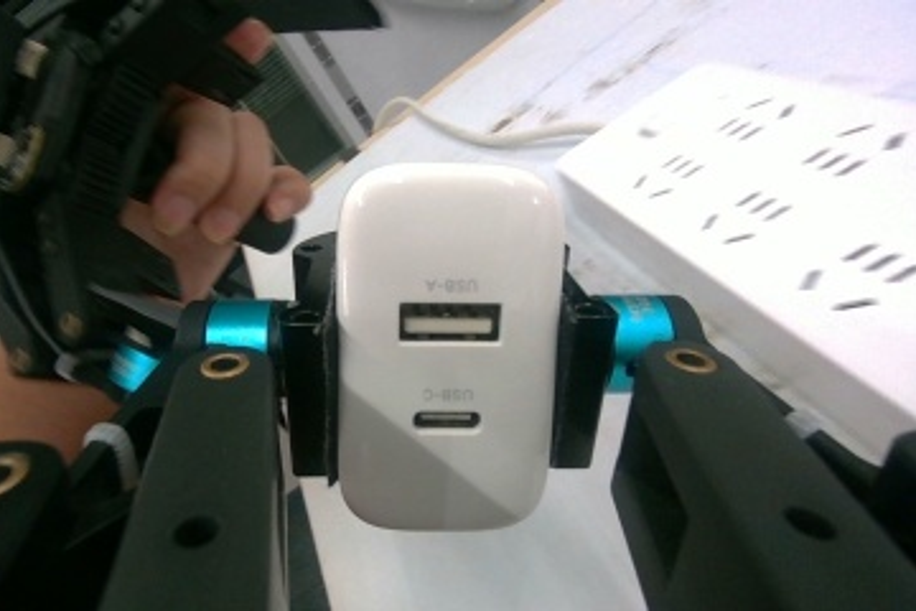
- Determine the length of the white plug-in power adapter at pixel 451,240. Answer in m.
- approx. 0.059 meters
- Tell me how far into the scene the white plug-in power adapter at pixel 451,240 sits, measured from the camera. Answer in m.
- approx. 0.082 meters
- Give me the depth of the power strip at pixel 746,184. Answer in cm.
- approx. 19.3 centimeters
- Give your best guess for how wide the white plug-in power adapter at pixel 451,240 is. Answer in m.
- approx. 0.033 meters
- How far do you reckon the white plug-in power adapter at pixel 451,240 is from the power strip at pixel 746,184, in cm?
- approx. 16.6 centimeters
